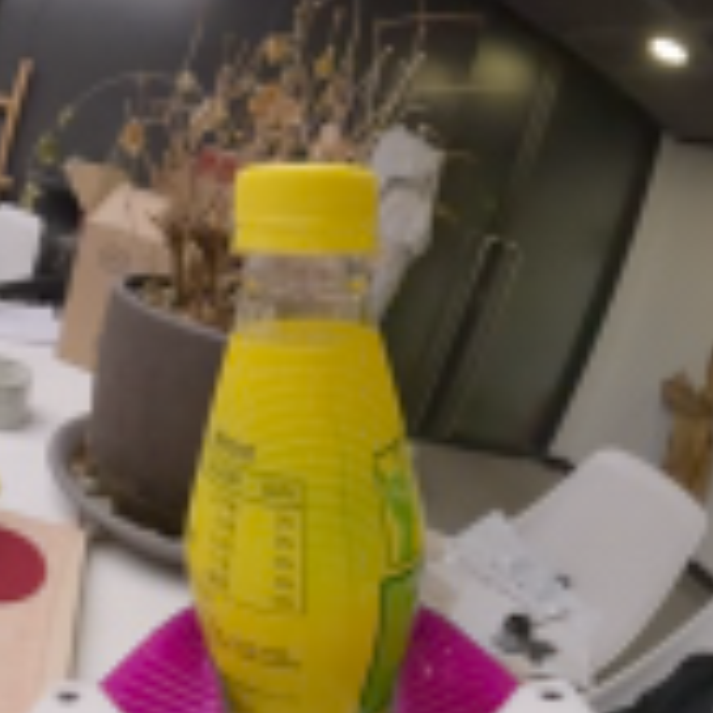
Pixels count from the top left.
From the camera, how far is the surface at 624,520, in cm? Approximately 114.3 centimeters.
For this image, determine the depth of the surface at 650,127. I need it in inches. Approximately 142.3 inches.
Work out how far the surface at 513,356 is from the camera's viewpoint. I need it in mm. Approximately 3672 millimeters.
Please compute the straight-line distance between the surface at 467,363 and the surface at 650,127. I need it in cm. Approximately 233.1 centimeters.
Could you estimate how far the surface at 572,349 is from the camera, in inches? Approximately 153.0 inches.
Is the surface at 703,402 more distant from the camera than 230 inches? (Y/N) N.
